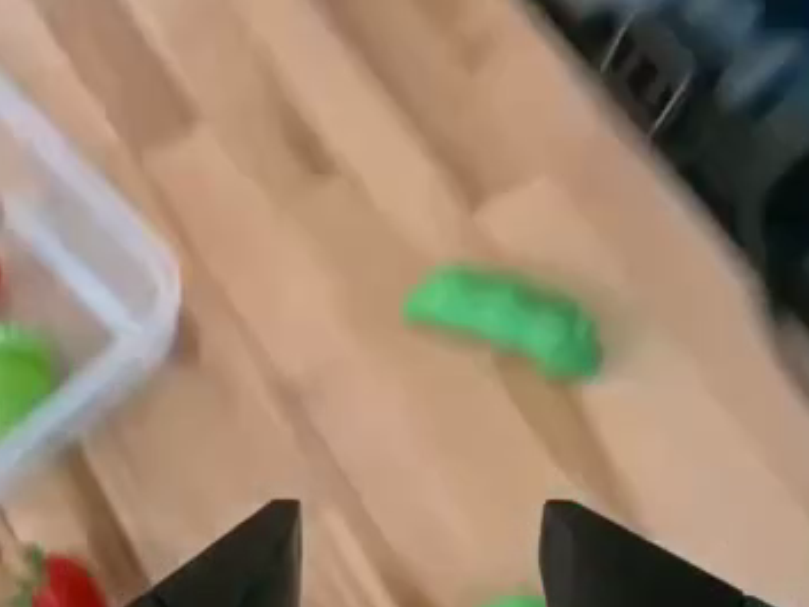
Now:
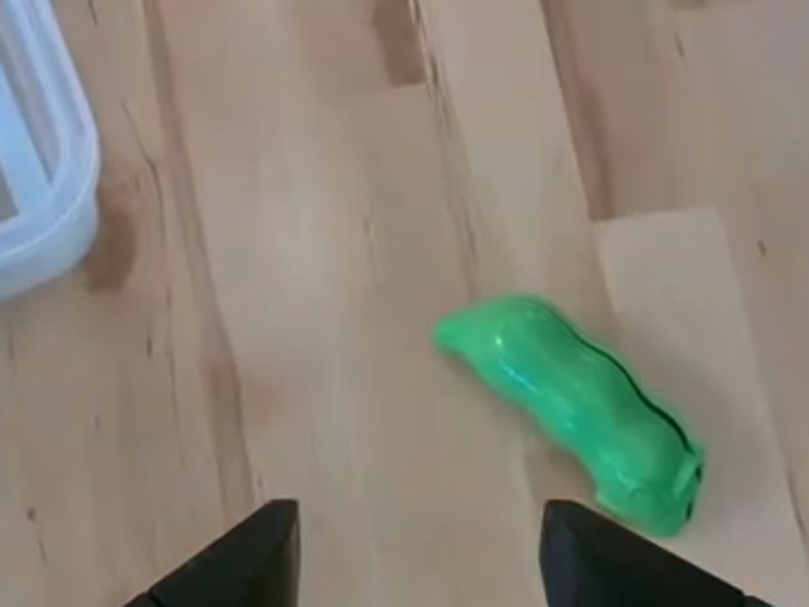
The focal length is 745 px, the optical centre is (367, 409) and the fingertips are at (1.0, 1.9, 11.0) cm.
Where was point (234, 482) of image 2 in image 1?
[315, 452]
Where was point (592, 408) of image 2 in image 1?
[511, 310]
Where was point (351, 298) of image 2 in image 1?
[343, 312]
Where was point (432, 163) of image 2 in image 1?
[359, 214]
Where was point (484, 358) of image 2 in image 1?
[438, 310]
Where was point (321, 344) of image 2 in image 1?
[335, 345]
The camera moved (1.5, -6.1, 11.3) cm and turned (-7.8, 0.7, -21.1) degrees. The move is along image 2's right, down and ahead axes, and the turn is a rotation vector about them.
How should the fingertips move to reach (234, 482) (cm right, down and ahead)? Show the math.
Same point in image 1: (315, 452)
Lens distortion: small
With the camera's turn undone = (315, 452) rotated by (7.8, -0.7, 21.1) degrees = (312, 329)
Shift in y = 329 - 482 = -153 px
Pixels from centre = 329 - 409 = -80 px
Depth = (focal length * move down - pixels from centre * move ahead) / shift = (745 * (-6.1) - (-80) * 11.3) / (-153) = (-4544.5 - (-904)) / (-153) = -3640.5 / (-153) = 23.8 cm
Right of the camera = (x - centre x) * depth / focal length = (234 - 367) * 23.8 / 745 = -4.2 cm
Down from the camera = (y - centre y) * depth / focal length = (482 - 409) * 23.8 / 745 = 2.3 cm
Offset = (right, down, depth) - fingertips = (-4.2, 2.3, 23.8) - (1.0, 1.9, 11.0) = (-5.2, 0.4, 12.8) cm
Would closing now pinch that exact spot? no
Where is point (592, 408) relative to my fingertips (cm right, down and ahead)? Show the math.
Same point in image 1: (511, 310)
Lens distortion: small
With the camera's turn undone = (511, 310) rotated by (7.8, -0.7, 21.1) degrees = (550, 266)
Shift in y = 266 - 408 = -142 px
Pixels from centre = 266 - 409 = -143 px
Depth = (focal length * move down - pixels from centre * move ahead) / shift = (745 * (-6.1) - (-143) * 11.3) / (-142) = (-4544.5 - (-1615.9)) / (-142) = -2928.6 / (-142) = 20.6 cm
Right of the camera = (x - centre x) * depth / focal length = (592 - 367) * 20.6 / 745 = 6.2 cm
Down from the camera = (y - centre y) * depth / focal length = (408 - 409) * 20.6 / 745 = 0.0 cm
Offset = (right, down, depth) - fingertips = (6.2, 0.0, 20.6) - (1.0, 1.9, 11.0) = (5.2, -1.9, 9.6) cm
Would closing now pinch that exact spot? no
